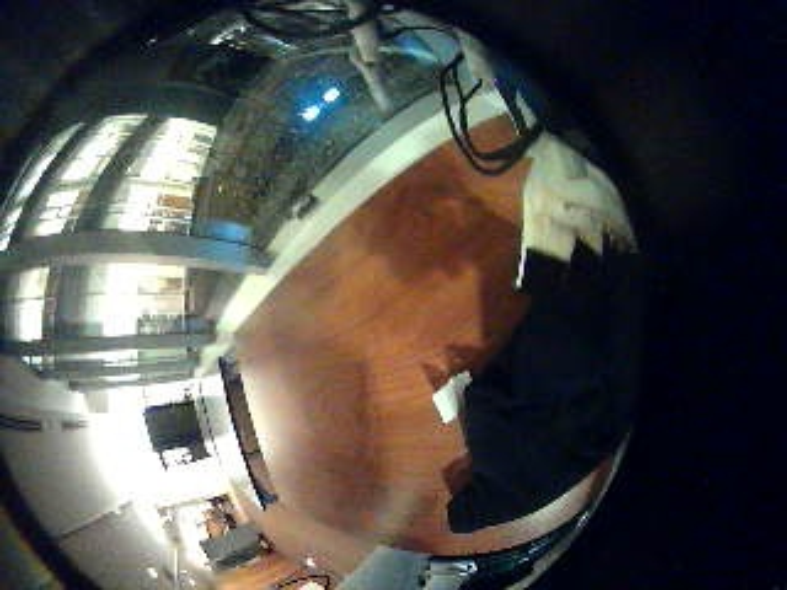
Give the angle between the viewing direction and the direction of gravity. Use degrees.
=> 23 deg
